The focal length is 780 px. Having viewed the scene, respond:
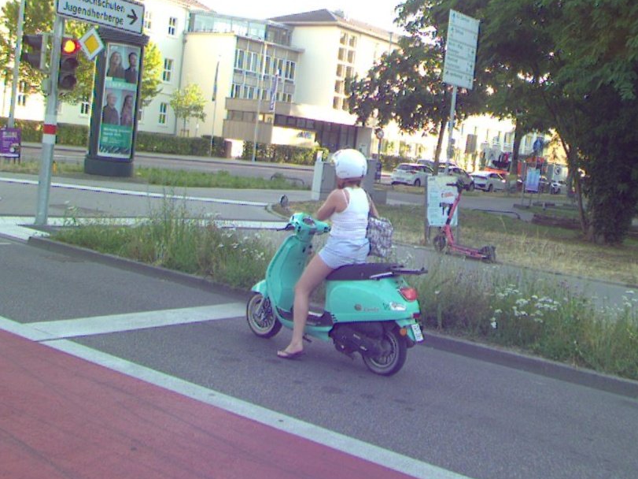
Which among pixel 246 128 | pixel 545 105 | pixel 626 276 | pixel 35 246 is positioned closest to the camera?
pixel 35 246

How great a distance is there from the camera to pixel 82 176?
2378 cm

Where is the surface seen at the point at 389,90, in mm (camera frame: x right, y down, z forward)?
(3777, -7707, 41165)

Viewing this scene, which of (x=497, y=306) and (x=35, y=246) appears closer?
(x=497, y=306)

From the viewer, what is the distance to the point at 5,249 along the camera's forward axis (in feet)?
34.2

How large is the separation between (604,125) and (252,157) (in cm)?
4152

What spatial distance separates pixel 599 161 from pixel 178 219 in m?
13.3

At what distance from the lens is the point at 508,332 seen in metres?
7.79

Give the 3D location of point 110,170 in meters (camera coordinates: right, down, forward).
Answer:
(-6.46, -2.08, 24.06)

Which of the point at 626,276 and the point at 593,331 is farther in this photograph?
the point at 626,276

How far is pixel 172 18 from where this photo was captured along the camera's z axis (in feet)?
242

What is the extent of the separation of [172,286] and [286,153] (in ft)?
174

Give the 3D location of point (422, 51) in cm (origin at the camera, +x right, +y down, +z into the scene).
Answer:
(471, -828, 3489)

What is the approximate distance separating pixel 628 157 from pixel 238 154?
1717 inches

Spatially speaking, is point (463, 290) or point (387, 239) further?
point (463, 290)

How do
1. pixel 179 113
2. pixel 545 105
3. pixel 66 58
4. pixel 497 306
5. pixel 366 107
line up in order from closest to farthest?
pixel 497 306, pixel 545 105, pixel 366 107, pixel 66 58, pixel 179 113

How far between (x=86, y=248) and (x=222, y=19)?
69.2 meters

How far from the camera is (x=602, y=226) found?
20.4 m

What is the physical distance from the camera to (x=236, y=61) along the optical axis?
2893 inches

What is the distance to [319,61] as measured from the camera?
256 feet

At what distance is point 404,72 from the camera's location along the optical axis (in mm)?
36064

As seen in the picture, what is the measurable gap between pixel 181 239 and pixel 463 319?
158 inches

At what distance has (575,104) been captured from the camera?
20.4 metres
